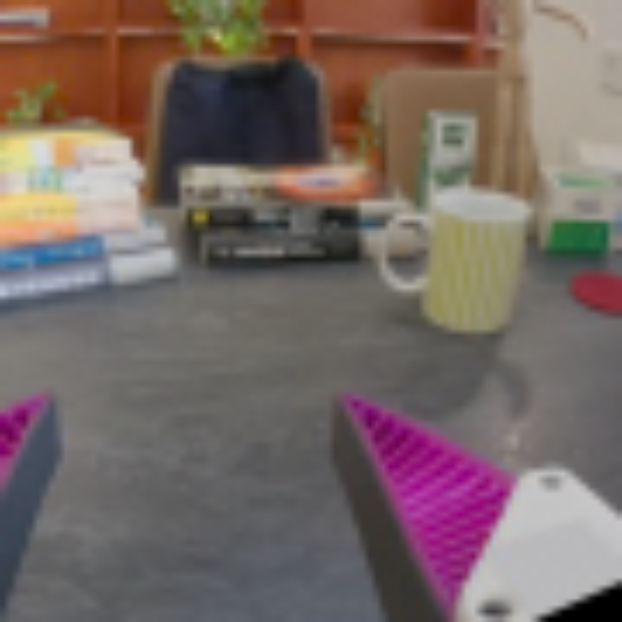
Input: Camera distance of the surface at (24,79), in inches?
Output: 91.8 inches.
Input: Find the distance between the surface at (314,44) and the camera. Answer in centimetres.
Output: 245.4 centimetres.
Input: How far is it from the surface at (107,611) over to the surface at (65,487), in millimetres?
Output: 84 millimetres.
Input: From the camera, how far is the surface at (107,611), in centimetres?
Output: 21.9 centimetres.
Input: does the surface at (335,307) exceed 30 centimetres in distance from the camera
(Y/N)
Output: Y.
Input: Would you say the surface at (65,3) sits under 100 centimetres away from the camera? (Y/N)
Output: N.
